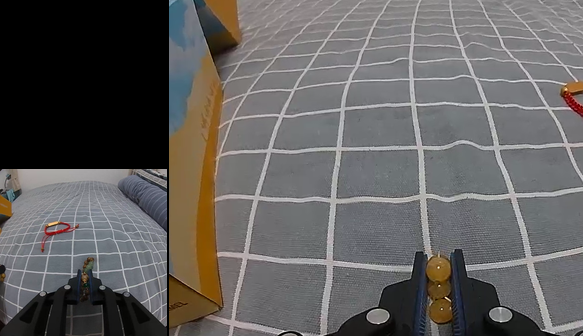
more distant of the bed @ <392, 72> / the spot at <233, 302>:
The bed @ <392, 72>
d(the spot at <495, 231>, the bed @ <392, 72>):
0.16 m
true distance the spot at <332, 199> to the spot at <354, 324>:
0.09 m
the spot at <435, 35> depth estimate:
0.29 m
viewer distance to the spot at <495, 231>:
0.13 m
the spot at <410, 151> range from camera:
0.17 m
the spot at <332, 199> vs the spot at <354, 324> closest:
The spot at <354, 324>
